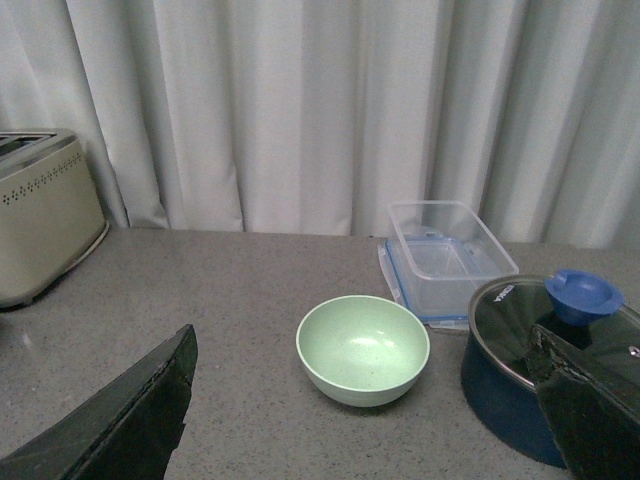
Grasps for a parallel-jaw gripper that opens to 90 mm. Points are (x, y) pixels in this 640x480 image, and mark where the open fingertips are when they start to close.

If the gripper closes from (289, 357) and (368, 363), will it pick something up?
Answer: Yes

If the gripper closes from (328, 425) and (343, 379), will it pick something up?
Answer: Yes

